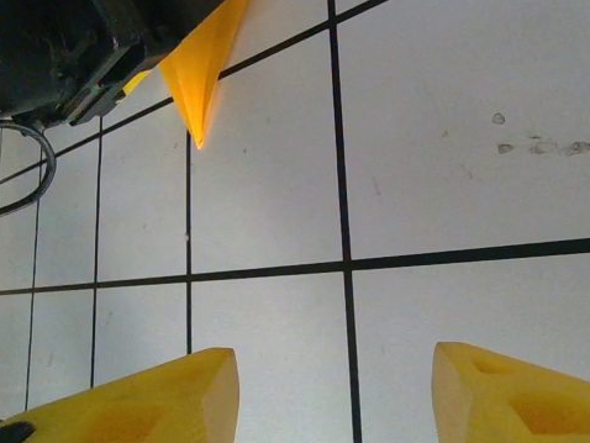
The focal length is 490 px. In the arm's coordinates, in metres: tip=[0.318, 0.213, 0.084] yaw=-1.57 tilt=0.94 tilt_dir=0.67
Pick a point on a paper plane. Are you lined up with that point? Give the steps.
Paper plane: pixel (209, 63)
Where the gripper would land if lowered straight down: (486, 343)
Gap right in the picture ≈ -0.121 m
Gap up in the picture ≈ 0.128 m
Picture right, in the arm's axes = (cos(yaw), sin(yaw)) = (cos(-1.57), sin(-1.57)) = (0.001, -1.000)
Picture up, in the arm's axes = (-sin(yaw), cos(yaw)) = (1.000, 0.001)
Move = gap right × picture right + gap up × picture up = -0.121 × (0.001, -1.000) + 0.128 × (1.000, 0.001) = (0.128, 0.121) m
Goal = tip + move = (0.318, 0.213) + (0.128, 0.121) = (0.446, 0.334) m
Length of the move = √(0.128² + 0.121²) = 0.176 m
Lined up (within 0.02 m)? 0.176 ≥ 0.02, so no
